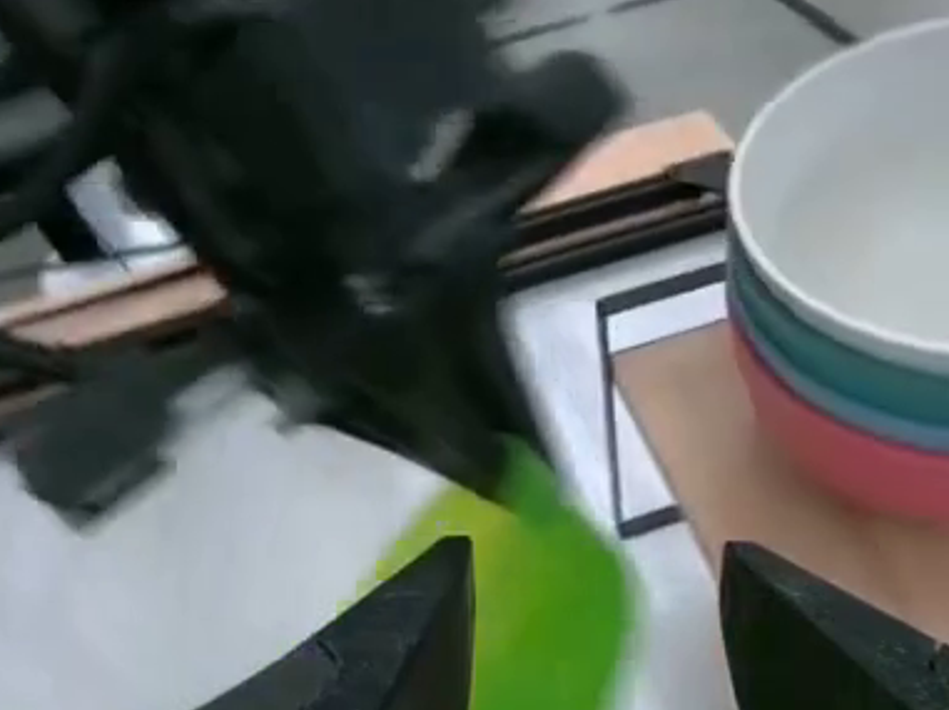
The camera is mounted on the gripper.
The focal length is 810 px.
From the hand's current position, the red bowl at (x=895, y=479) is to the right.
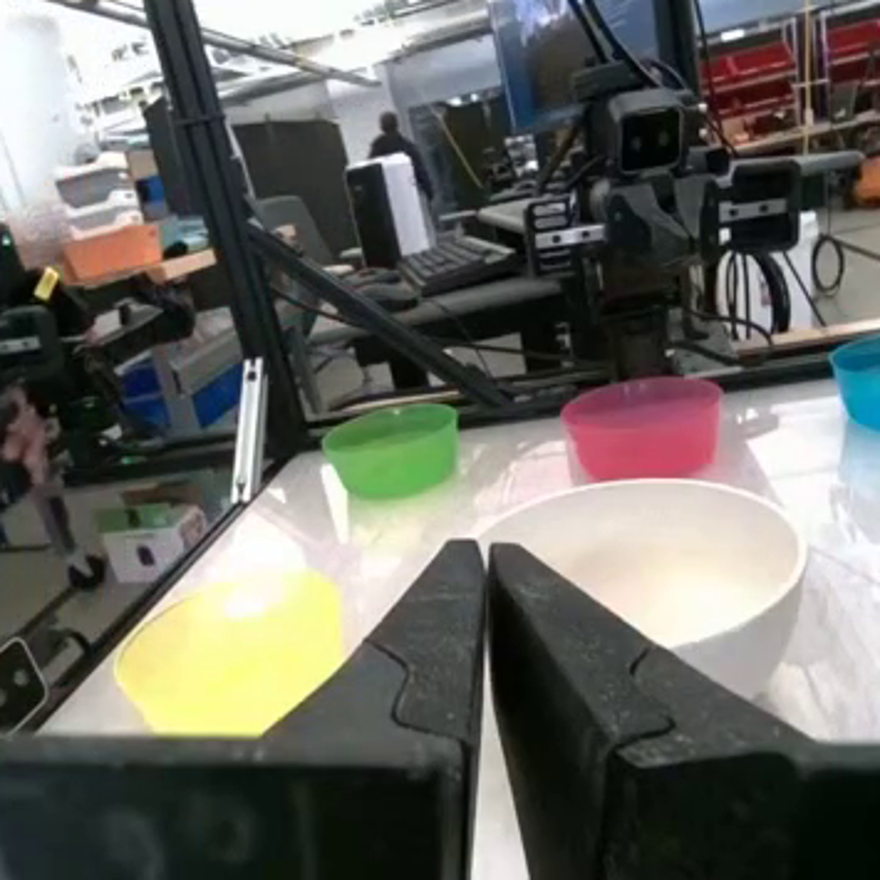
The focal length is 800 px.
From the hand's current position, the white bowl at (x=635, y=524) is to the right.
